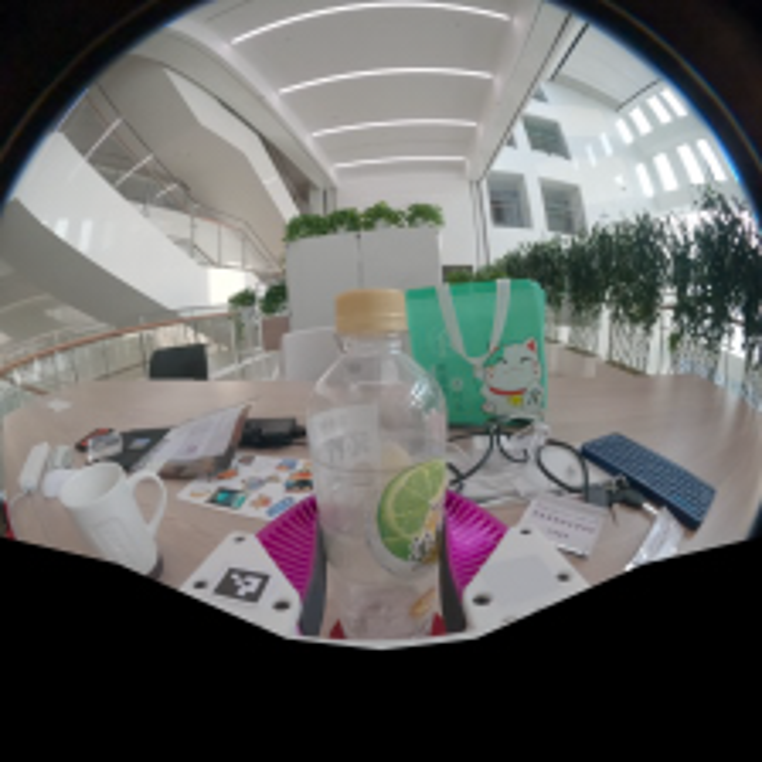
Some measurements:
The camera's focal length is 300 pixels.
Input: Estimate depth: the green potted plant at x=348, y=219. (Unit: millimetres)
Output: Depth: 2720 millimetres.
